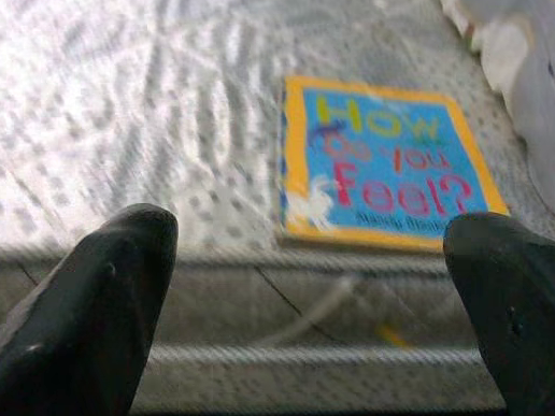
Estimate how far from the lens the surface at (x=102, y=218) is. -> Maybe 0.283m.
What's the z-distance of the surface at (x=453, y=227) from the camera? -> Roughly 0.103m from the viewpoint.
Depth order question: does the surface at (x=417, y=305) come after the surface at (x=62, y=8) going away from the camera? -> No.
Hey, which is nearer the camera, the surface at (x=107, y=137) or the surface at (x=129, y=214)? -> The surface at (x=129, y=214) is in front.
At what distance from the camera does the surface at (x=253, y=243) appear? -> 0.281m, roughly.
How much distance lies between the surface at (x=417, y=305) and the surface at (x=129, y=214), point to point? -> Estimated: 0.238m.
